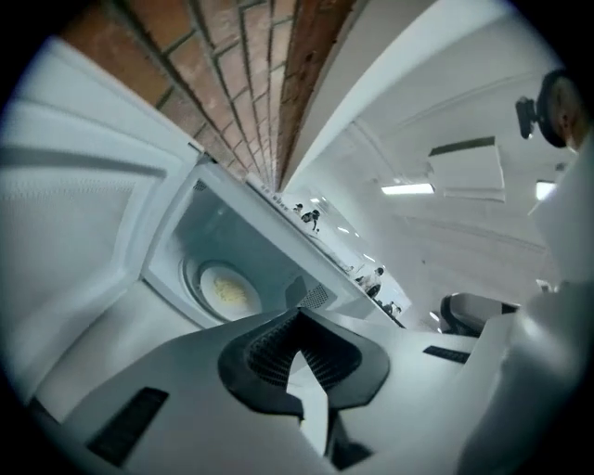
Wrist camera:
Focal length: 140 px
round white plate pixel ... 209,274
the spot at 393,143 depth estimate ... 1735 mm.
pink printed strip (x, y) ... No pink printed strip in view.
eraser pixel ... No eraser in view.
